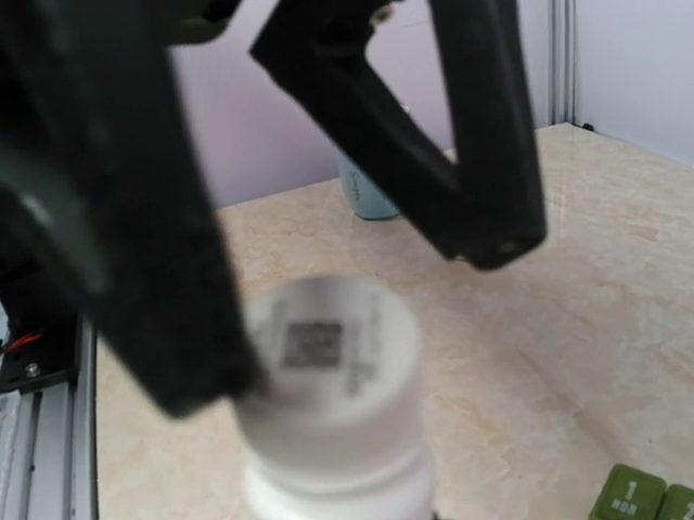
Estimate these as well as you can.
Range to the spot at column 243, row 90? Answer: 26.7 inches.
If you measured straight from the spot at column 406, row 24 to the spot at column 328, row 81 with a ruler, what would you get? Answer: 27.0 inches.
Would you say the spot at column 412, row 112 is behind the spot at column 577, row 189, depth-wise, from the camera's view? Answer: Yes.
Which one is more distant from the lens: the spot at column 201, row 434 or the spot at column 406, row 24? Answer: The spot at column 406, row 24.
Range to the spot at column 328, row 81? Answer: 4.3 inches.
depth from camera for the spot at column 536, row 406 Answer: 13.0 inches.
